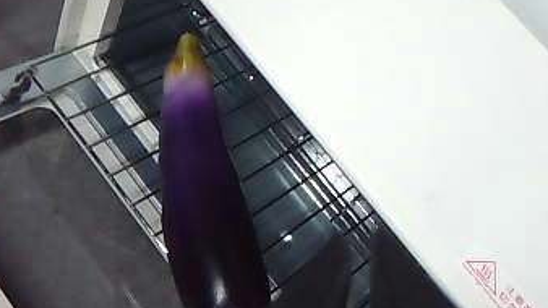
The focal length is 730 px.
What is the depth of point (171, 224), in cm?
40.9
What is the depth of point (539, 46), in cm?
50.3
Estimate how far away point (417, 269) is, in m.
0.102
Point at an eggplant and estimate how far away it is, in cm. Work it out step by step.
Pixel: (206, 196)
Opposite edges: (163, 198), (236, 178)
Size in pixels = √((236 - 163)² + (198 - 178)²) = 76 px
Real size ≈ 4.2 cm
Distance from the camera = focal length · real size / size in pixels = 730 · 4.2 / 76 = 40.3 cm
